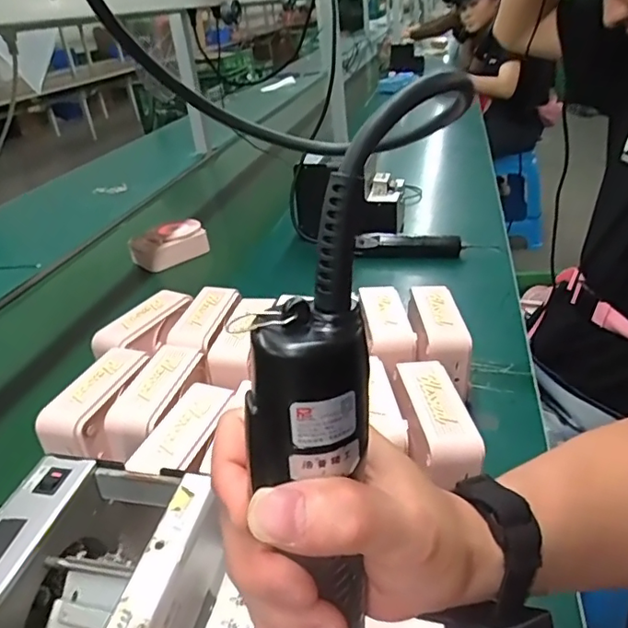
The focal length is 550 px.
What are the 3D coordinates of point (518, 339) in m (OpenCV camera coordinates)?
(0.262, 0.032, 0.708)

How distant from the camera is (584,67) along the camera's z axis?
0.72 m

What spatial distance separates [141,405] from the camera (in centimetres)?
48.9

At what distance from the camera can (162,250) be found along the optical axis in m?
1.01

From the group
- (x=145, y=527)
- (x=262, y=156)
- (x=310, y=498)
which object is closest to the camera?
(x=310, y=498)

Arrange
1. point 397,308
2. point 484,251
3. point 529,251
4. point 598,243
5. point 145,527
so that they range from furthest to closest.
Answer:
1. point 529,251
2. point 484,251
3. point 598,243
4. point 397,308
5. point 145,527

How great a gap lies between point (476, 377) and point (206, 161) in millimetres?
1262

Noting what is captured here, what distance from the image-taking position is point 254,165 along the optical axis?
1562 mm

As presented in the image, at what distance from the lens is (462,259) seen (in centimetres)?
91.4

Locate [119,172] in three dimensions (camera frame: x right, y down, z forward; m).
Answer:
(-0.545, -0.396, 1.551)

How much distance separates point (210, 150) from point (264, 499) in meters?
1.69

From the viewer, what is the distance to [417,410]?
1.514ft

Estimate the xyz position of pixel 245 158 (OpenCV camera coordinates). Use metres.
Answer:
(-0.190, -0.430, 1.534)

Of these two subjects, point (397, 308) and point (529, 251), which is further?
point (529, 251)

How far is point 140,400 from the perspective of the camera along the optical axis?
49.4cm

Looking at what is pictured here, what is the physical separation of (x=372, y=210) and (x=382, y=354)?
45.3 cm

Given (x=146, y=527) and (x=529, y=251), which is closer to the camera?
(x=146, y=527)

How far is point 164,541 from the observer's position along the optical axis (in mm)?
304

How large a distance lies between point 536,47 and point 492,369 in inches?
21.25

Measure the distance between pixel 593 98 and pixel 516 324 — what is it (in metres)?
0.34

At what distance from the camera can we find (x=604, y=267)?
747 millimetres

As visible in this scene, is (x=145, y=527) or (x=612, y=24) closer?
(x=145, y=527)

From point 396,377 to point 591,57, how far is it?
1.638 ft
